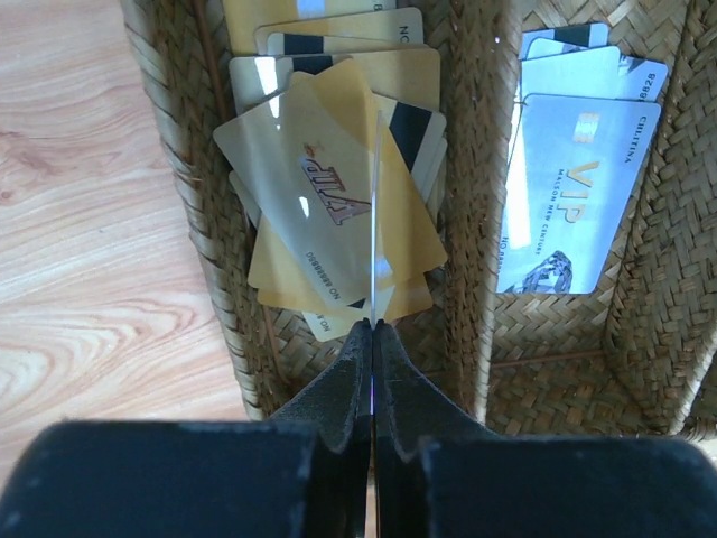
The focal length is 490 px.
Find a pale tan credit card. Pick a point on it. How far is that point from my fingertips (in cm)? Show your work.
Where the fingertips would meet: pixel (373, 330), depth ≈ 14.9 cm
Pale tan credit card: pixel (391, 25), depth ≈ 15.4 cm
Forward = object depth - fingertip depth = 15.4 - 14.9 = 0.5 cm
Right of the fingertips ≈ 0.6 cm
Down from the fingertips ≈ -9.7 cm
Distance = √(forward² + right² + down²) = √(0.5² + 0.6² + (-9.7)²) = 9.7 cm
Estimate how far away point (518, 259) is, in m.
0.208
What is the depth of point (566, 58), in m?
0.167
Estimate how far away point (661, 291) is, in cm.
19.6
